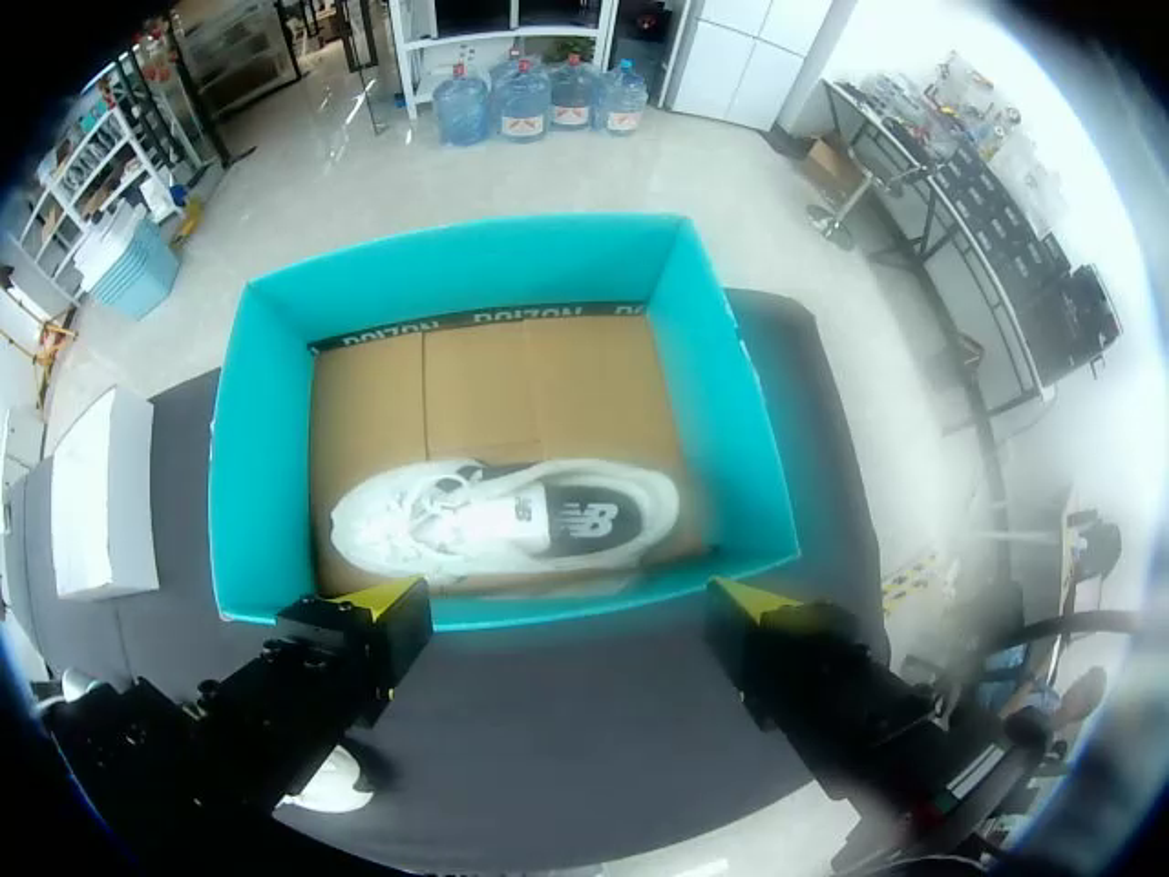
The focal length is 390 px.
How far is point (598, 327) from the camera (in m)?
0.409
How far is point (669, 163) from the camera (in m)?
1.627
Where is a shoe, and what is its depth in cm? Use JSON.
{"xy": [444, 521], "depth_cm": 25.6}
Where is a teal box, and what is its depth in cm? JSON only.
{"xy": [640, 260], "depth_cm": 33.6}
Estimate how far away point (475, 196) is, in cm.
146.2
